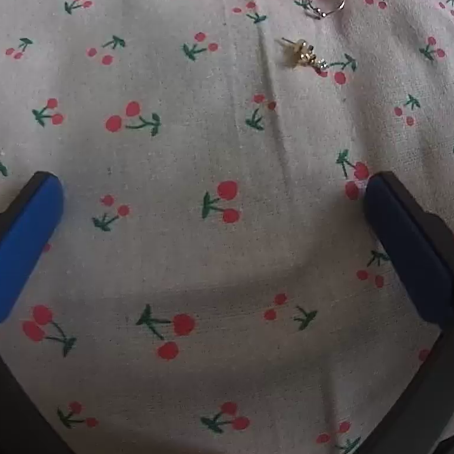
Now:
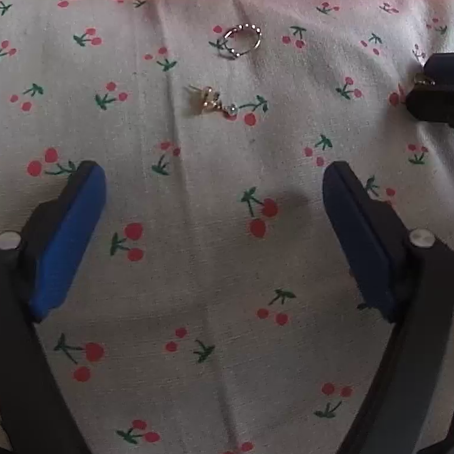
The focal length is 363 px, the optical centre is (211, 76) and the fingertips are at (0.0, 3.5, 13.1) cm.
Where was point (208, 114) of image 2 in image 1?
[302, 68]
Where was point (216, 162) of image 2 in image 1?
[312, 118]
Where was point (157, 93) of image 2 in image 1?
[249, 44]
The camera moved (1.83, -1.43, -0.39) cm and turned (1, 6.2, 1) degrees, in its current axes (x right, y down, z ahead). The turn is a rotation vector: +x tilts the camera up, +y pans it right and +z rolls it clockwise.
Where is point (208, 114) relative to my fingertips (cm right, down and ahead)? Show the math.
Same point in image 1: (302, 68)
Lens distortion: small
Without the rotation = (302, 68) rotated by (-1, -6.2, -1) degrees = (261, 73)
Disparity in x = 261 − 208 = 53 px
Pixels from centre = 261 − 211 = 50 px
Depth = (focal length × move right − pixels from centre × move ahead) ÷ disparity = (363 × 1.83 − 50 × (-0.39)) ÷ 53 = (664.29 − (-19.5)) ÷ 53 = 683.79 ÷ 53 = 12.9 cm
Right of the camera = (x − centre x) × depth ÷ focal length = (208 − 211) × 12.9 ÷ 363 = -0.1 cm
Down from the camera = (y − centre y) × depth ÷ focal length = (114 − 76) × 12.9 ÷ 363 = 1.4 cm
Offset = (right, down, depth) − fingertips = (-0.1, 1.4, 12.9) − (0.0, 3.5, 13.1) = (-0.1, -2.1, -0.2) cm
Is that point where the fingertips would close? no
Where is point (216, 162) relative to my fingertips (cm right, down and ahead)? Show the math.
Same point in image 1: (312, 118)
Lens distortion: small
Without the rotation = (312, 118) rotated by (-1, -6.2, -1) degrees = (272, 122)
Disparity in x = 272 − 216 = 56 px
Pixels from centre = 272 − 211 = 61 px
Depth = (focal length × move right − pixels from centre × move ahead) ÷ disparity = (363 × 1.83 − 61 × (-0.39)) ÷ 56 = (664.29 − (-23.79)) ÷ 56 = 688.08 ÷ 56 = 12.3 cm
Right of the camera = (x − centre x) × depth ÷ focal length = (216 − 211) × 12.3 ÷ 363 = 0.2 cm
Down from the camera = (y − centre y) × depth ÷ focal length = (162 − 76) × 12.3 ÷ 363 = 2.9 cm
Offset = (right, down, depth) − fingertips = (0.2, 2.9, 12.3) − (0.0, 3.5, 13.1) = (0.2, -0.6, -0.8) cm
Is that point where the fingertips would close? yes
